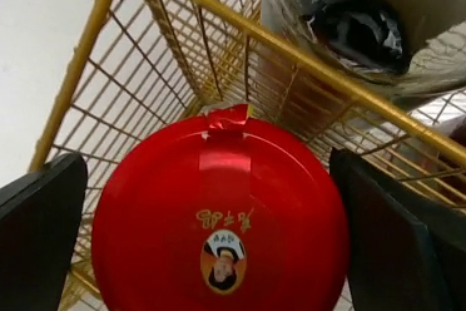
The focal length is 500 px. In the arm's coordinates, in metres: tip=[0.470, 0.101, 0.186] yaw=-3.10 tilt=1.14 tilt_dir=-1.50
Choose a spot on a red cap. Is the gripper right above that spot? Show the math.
Red cap: at (219, 241)
Spot straight below the gripper: (206, 161)
Error right in the image: about 0.006 m
Error up in the image: about -0.023 m
Image right, in the arm's axes = (cos(yaw), sin(yaw)) = (cos(-3.10), sin(-3.10)) = (-0.999, -0.042)
Image up, in the arm's axes = (-sin(yaw), cos(yaw)) = (0.042, -0.999)
Move = error right * image right + error up * image up = 0.006 * (-0.999, -0.042) + (-0.023) * (0.042, -0.999) = (-0.007, 0.023) m
New position = tip + move = (0.470, 0.101) + (-0.007, 0.023) = (0.463, 0.124) m
Distance to move = sqrt((-0.007)^2 + 0.023^2) = 0.024 m
Lined up (within 0.02 m)? 0.024 >= 0.02, so no
